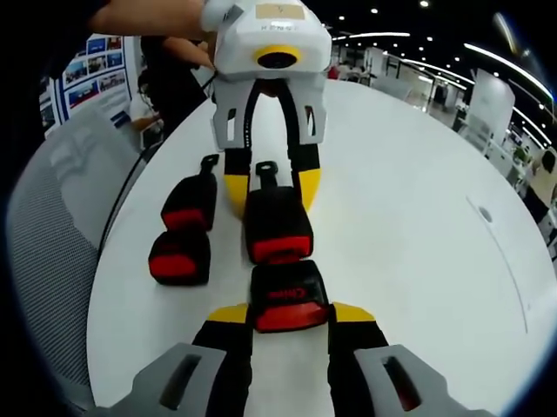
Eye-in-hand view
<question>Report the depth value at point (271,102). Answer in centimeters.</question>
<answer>Depth: 51.9 cm.</answer>
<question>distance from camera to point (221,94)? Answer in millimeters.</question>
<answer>116 mm.</answer>
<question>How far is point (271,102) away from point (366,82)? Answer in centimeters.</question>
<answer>About 536.3 cm apart.</answer>
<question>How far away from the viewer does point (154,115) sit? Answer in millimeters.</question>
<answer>It's roughly 1069 mm from the lens.</answer>
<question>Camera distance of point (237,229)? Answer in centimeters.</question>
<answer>About 17.6 cm.</answer>
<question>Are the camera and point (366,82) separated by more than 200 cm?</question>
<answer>Yes.</answer>
